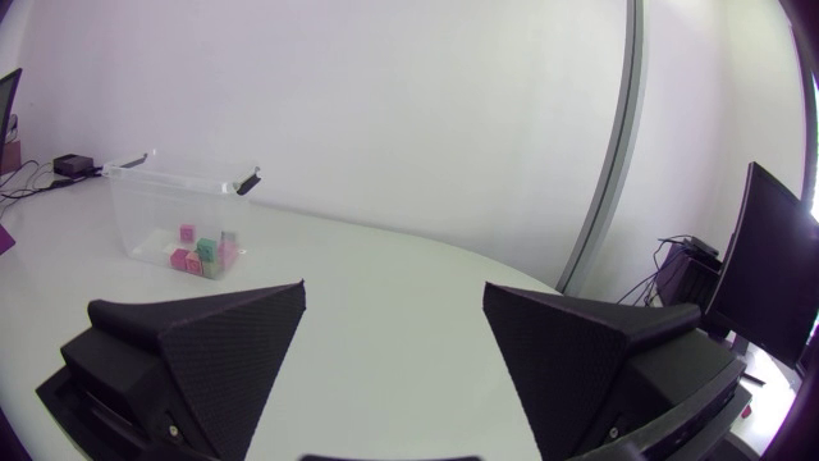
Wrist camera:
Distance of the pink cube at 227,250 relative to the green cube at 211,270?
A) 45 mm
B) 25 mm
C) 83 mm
A

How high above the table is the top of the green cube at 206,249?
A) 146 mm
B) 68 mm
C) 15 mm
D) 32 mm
B

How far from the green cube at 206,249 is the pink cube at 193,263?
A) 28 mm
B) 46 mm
B

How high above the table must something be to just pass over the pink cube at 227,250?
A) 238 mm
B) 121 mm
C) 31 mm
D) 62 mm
D

